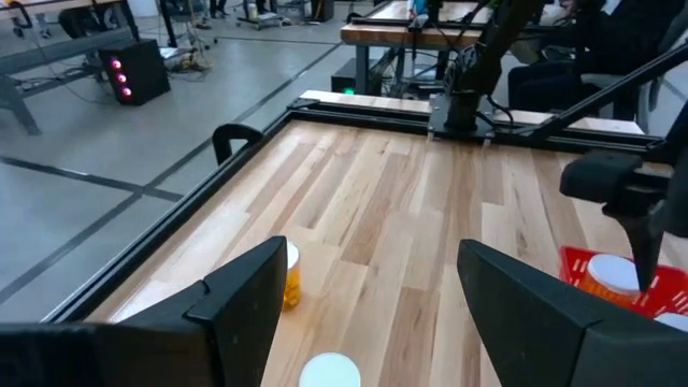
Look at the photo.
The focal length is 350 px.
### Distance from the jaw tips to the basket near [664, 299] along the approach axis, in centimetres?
Around 19.5 cm to go.

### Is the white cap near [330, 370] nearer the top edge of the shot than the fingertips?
No.

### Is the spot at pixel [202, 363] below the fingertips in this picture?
Yes.

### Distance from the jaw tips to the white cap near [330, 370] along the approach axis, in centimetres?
Around 10.1 cm to go.

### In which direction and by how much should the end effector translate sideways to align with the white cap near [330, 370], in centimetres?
2.2 cm left or so.

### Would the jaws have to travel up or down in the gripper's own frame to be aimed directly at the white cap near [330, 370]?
It's down.

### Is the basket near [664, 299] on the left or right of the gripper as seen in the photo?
It's right for the basket near [664, 299].

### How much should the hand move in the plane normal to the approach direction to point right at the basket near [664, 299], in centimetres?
Move the gripper 30.9 cm right and 16.0 cm down.

